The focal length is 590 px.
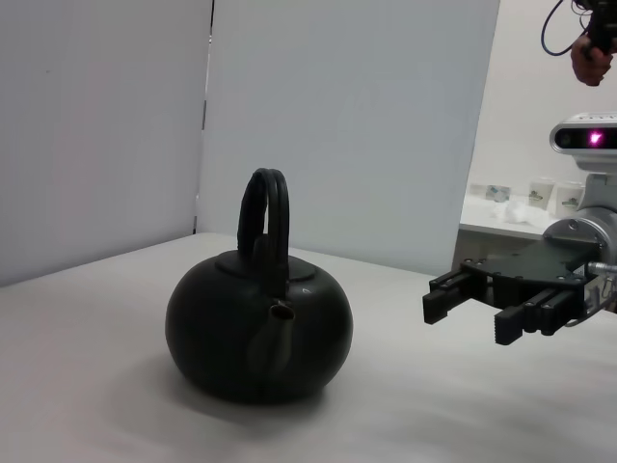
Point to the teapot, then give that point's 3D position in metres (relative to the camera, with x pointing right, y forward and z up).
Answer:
(257, 333), at (-0.027, 0.359, -0.061)

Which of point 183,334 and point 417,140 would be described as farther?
point 417,140

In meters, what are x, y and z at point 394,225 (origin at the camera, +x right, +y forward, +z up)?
(0.132, 0.837, 0.012)

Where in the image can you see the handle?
[265,221]

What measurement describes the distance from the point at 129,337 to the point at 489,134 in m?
1.964

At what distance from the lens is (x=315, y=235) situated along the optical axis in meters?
0.877

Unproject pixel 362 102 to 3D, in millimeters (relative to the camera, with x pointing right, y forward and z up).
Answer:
(85, 819, 183)

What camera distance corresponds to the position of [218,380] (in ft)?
1.236

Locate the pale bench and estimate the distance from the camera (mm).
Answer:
(87, 386), 400 mm

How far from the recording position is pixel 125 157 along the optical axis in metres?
0.726

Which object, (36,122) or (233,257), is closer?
(233,257)

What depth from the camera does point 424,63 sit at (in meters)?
0.787

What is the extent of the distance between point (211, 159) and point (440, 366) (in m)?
0.526

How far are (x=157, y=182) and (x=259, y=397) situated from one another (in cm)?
48.8

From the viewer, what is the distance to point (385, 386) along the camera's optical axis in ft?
1.477

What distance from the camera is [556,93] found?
2.087 meters

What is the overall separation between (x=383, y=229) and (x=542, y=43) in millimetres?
1559

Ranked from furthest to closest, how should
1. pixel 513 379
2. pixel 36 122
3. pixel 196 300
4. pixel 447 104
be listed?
pixel 447 104 → pixel 36 122 → pixel 513 379 → pixel 196 300

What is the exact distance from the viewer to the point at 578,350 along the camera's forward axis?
0.577m

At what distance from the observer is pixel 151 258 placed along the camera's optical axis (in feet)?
2.426
